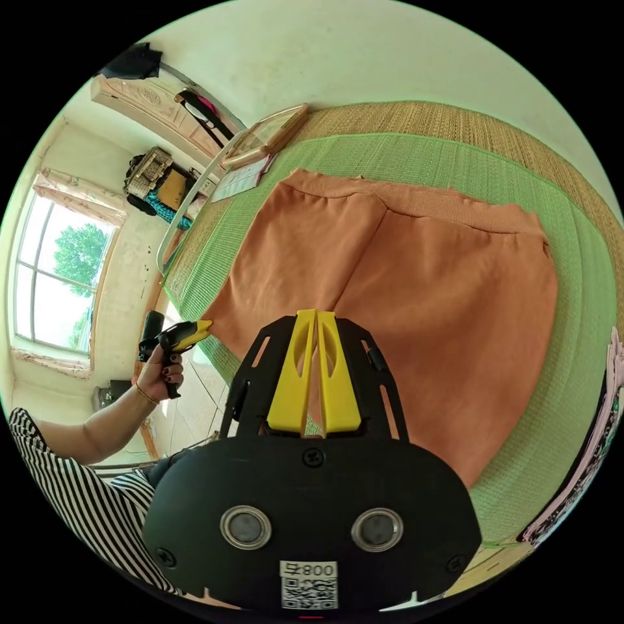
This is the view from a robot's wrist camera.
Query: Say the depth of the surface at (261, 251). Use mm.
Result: 350 mm.
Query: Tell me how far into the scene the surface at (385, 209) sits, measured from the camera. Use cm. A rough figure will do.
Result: 24 cm from the camera.
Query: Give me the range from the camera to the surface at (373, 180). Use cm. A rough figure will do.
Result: Roughly 27 cm from the viewpoint.
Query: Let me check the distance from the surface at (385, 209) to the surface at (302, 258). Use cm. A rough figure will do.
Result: Estimated: 16 cm.
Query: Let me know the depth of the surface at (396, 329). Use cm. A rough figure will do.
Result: The surface at (396, 329) sits about 19 cm away.
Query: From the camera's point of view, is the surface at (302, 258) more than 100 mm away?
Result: Yes
